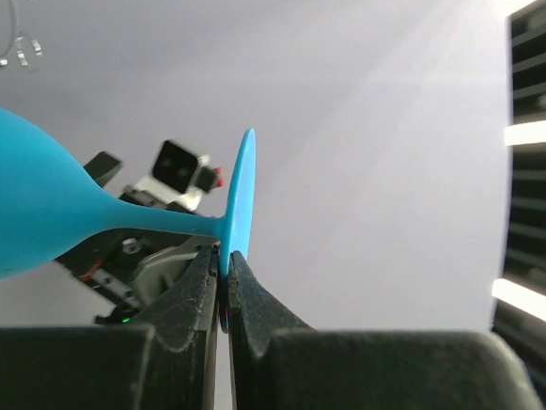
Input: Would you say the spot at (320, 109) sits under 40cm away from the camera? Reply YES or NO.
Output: NO
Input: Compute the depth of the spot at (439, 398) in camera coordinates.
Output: Around 3.2cm
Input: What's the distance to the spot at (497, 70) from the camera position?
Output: Around 74.2cm
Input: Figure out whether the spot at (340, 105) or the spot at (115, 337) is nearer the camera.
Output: The spot at (115, 337)
